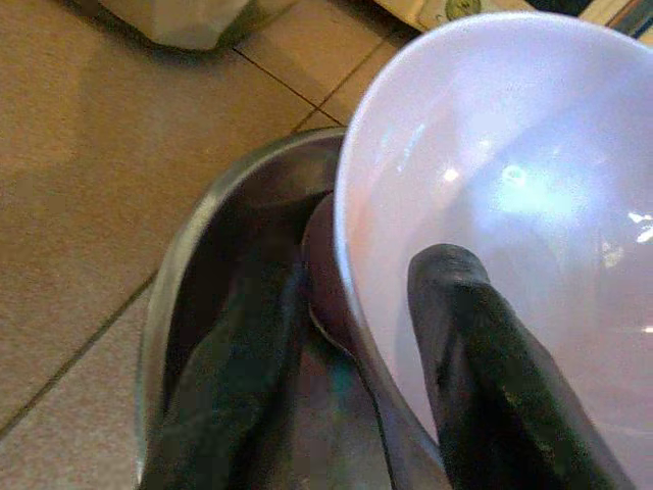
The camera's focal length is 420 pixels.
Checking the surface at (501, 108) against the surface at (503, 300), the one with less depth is the surface at (503, 300).
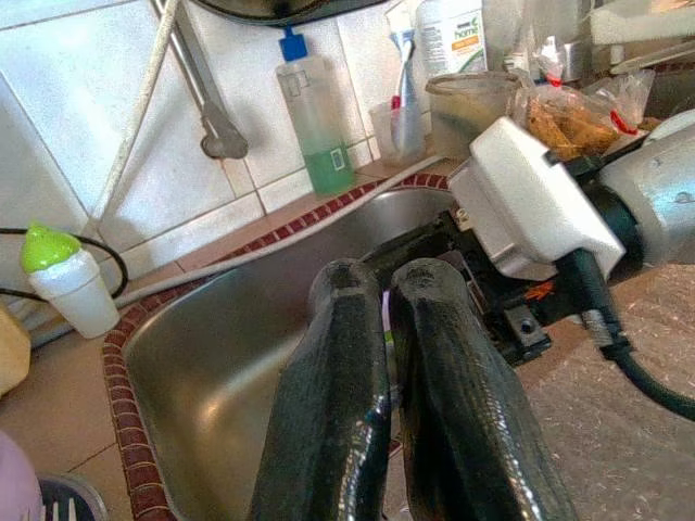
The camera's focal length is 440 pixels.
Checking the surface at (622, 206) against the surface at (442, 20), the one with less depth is the surface at (622, 206).
